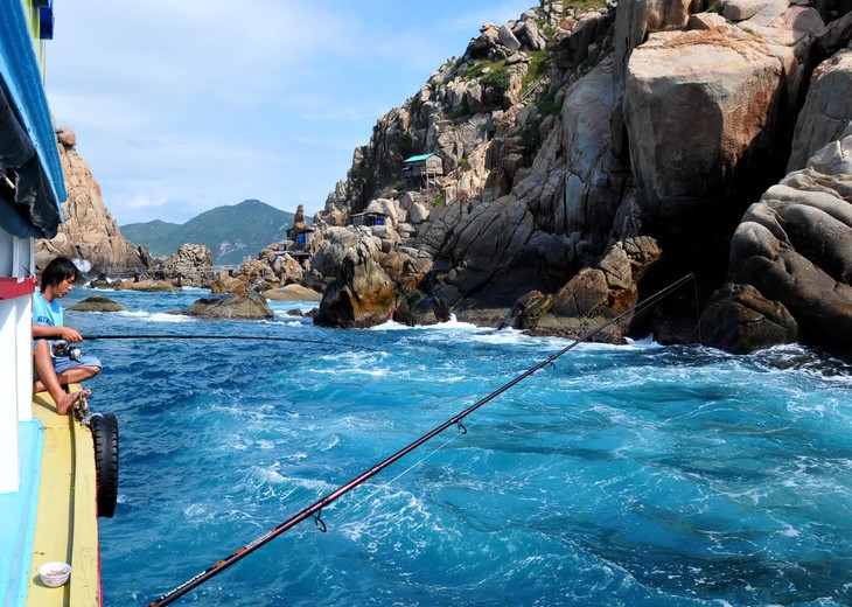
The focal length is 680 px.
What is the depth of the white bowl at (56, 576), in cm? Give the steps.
Opposite edges: (37, 574), (70, 574)
Physical size: about 16.0 cm
Size in the image = 70 - 37 = 33 px
Depth = focal length * physical size / size in the image = 680 * 16.0 / 33 = 329.7 cm
